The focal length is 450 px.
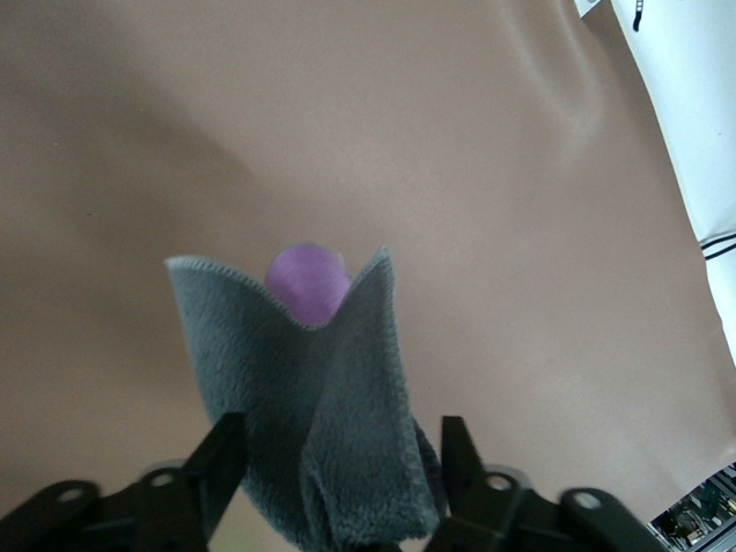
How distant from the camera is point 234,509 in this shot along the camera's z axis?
585 mm

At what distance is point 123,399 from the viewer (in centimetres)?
48.8

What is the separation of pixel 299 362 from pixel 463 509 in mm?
121

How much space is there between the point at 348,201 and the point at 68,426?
388 mm

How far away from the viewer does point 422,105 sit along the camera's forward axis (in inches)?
17.47

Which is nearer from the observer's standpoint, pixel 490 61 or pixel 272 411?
pixel 272 411

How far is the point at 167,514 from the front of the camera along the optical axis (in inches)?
3.83

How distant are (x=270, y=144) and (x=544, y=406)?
0.593 m

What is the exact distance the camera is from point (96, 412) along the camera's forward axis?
1.593 ft

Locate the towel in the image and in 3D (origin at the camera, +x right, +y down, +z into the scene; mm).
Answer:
(323, 403), at (-18, 52, 183)

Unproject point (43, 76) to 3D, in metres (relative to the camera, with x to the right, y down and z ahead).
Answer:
(-0.248, -0.152, 0.343)

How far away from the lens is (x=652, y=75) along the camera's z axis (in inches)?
19.69

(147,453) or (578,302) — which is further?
(578,302)

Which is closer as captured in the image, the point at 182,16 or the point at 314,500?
the point at 314,500

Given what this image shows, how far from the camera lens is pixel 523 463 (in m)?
0.783

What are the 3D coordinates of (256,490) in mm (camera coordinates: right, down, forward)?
(-42, 81, 169)

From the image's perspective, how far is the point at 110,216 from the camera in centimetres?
40.2

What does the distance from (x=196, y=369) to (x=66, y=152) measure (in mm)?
252
